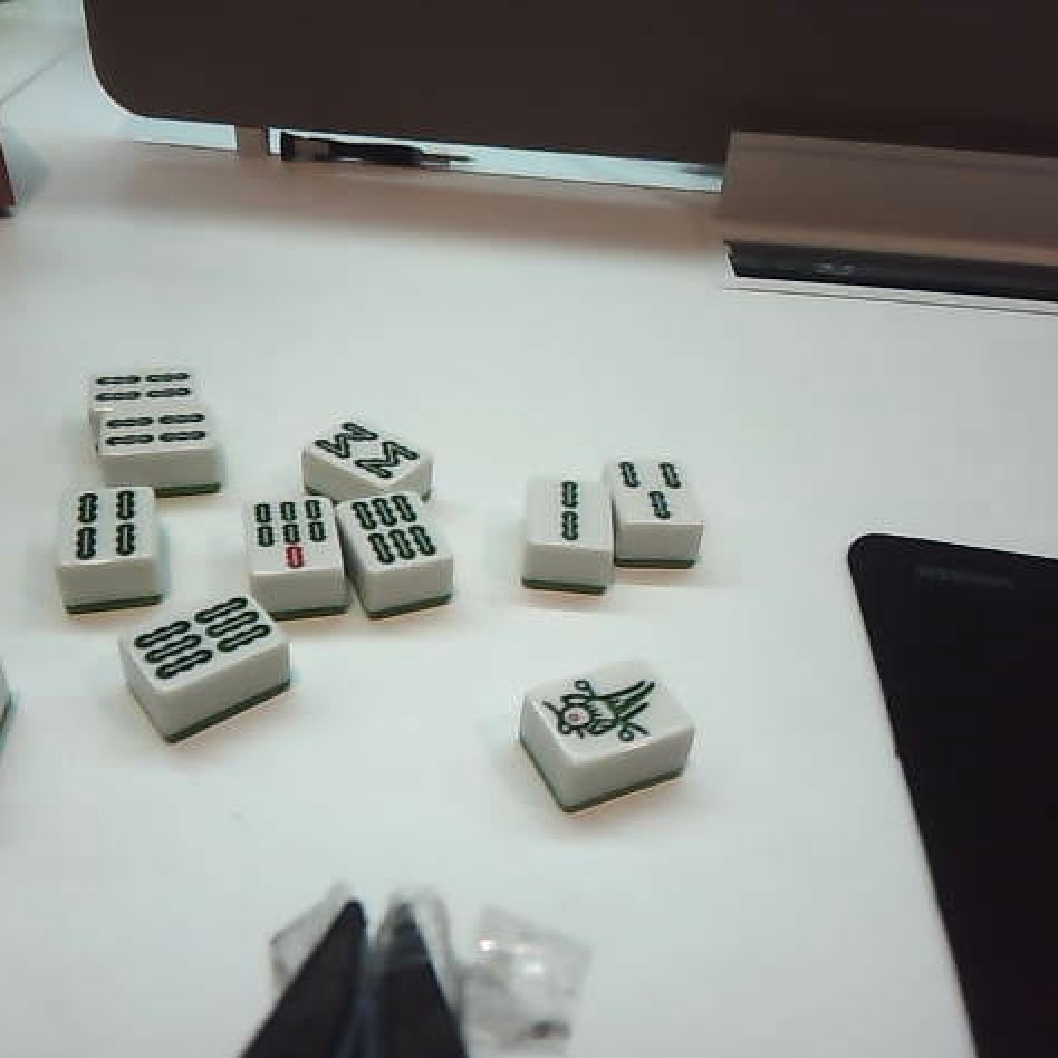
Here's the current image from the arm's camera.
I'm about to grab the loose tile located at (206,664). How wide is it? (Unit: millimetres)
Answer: ~47 millimetres.
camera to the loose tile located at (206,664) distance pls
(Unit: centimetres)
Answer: ~30.7 centimetres.
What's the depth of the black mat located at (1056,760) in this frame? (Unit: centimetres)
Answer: ~32.6 centimetres.
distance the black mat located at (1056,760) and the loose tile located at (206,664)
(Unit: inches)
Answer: ~10.6 inches.
